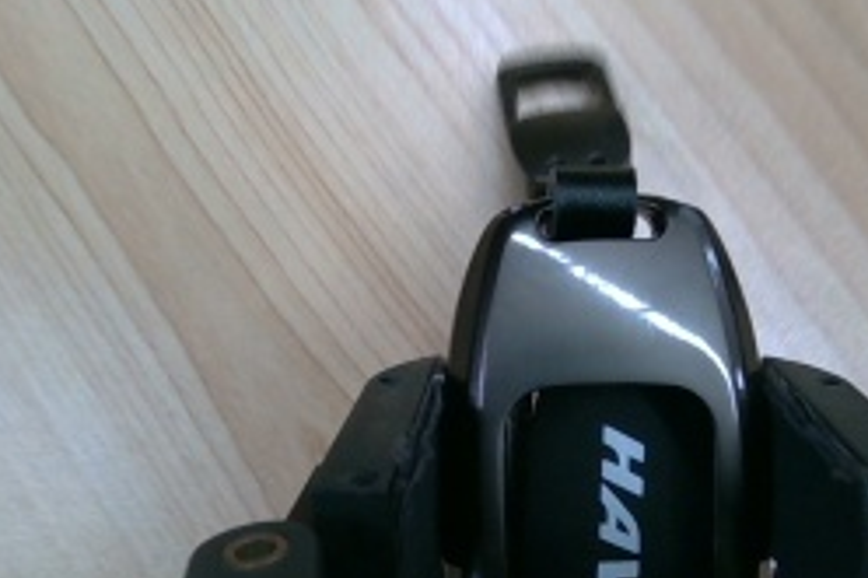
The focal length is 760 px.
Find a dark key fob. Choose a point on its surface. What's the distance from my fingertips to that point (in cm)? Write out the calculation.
Where the fingertips would meet: pixel (598, 418), depth ≈ 11.2 cm
Dark key fob: pixel (603, 527), depth ≈ 8.8 cm
Forward = object depth − fingertip depth = 8.8 − 11.2 = -2.4 cm
Right of the fingertips ≈ -0.1 cm
Down from the fingertips ≈ 1.1 cm
Distance = √(forward² + right² + down²) = √((-2.4)² + (-0.1)² + 1.1²) = 2.6 cm
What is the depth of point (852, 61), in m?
0.152
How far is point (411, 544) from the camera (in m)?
0.076
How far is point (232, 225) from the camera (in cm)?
14.9
